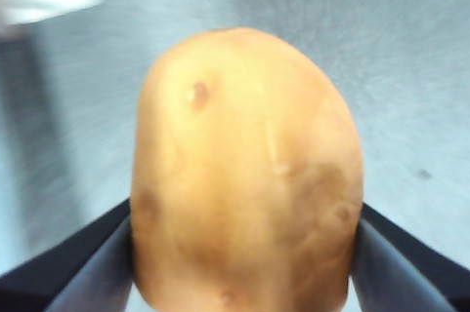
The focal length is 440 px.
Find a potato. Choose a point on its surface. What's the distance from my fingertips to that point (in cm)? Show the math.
Where the fingertips would meet: pixel (248, 205), depth ≈ 13.4 cm
Potato: pixel (245, 191), depth ≈ 8.8 cm
Forward = object depth − fingertip depth = 8.8 − 13.4 = -4.6 cm
Right of the fingertips ≈ -0.1 cm
Down from the fingertips ≈ -1.2 cm
Straight-line distance = √(forward² + right² + down²) = √((-4.6)² + (-0.1)² + (-1.2)²) = 4.8 cm
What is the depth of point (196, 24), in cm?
25.0
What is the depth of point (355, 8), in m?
0.242
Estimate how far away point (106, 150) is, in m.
0.256
